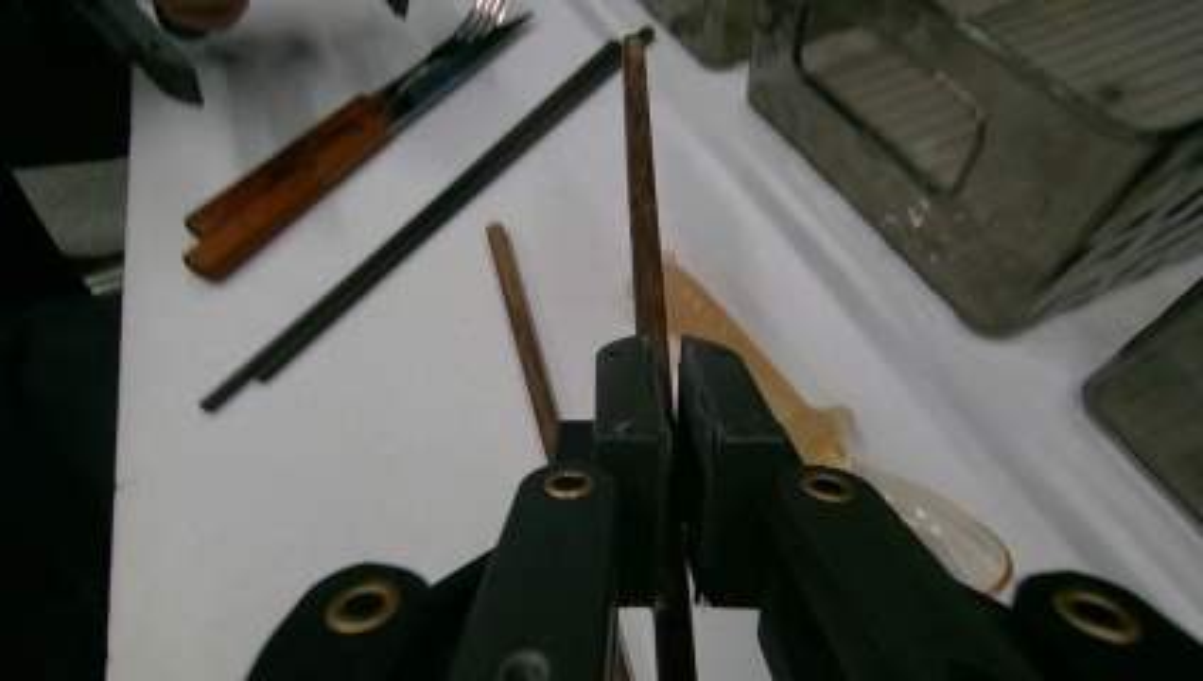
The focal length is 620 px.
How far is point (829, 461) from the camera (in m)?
0.165
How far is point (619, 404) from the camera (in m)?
0.079
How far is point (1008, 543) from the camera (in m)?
0.157
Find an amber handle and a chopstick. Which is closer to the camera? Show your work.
Amber handle: at (248, 214), depth ≈ 24.1 cm
Chopstick: at (594, 72), depth ≈ 28.6 cm
Comparison: 24.1 < 28.6
Answer: amber handle
